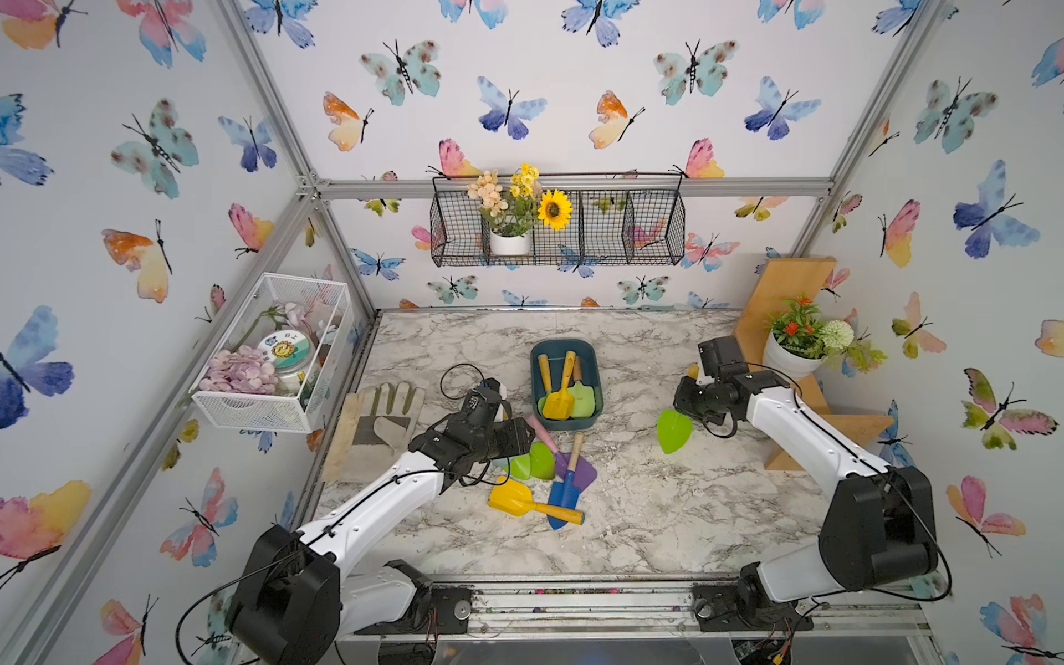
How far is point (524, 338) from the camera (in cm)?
117.2
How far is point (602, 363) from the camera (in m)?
1.118
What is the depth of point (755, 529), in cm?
84.9
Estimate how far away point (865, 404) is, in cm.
94.2
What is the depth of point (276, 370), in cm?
64.1
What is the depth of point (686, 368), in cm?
110.8
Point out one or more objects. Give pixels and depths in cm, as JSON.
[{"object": "pink artificial flowers", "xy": [259, 378], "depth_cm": 61.2}, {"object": "round green tin", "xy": [288, 351], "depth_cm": 66.8}, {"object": "white wire side basket", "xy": [279, 361], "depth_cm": 65.5}]
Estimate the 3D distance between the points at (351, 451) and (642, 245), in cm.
88.7
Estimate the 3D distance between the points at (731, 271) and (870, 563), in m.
0.820
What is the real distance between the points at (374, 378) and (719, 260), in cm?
97.2
